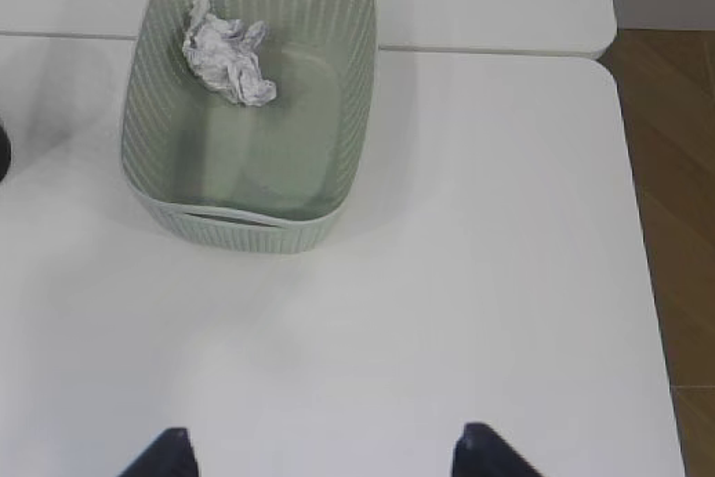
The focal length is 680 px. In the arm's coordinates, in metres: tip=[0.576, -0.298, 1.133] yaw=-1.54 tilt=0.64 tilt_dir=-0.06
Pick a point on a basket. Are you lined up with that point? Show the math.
Basket: at (238, 177)
Where the gripper would land if it went straight down: (277, 446)
Error right in the picture ≈ -0.031 m
Error up in the picture ≈ 0.201 m
Picture right, in the arm's axes = (cos(yaw), sin(yaw)) = (cos(-1.54), sin(-1.54)) = (0.031, -1.000)
Picture up, in the arm's axes = (-sin(yaw), cos(yaw)) = (1.000, 0.031)
Move = error right × picture right + error up × picture up = -0.031 × (0.031, -1.000) + 0.201 × (1.000, 0.031) = (0.200, 0.037) m
Goal = tip + move = (0.576, -0.298) + (0.200, 0.037) = (0.776, -0.261) m
Distance to move = √(0.200² + 0.037²) = 0.203 m
Lined up (within 0.02 m)? 0.203 ≥ 0.02, so no
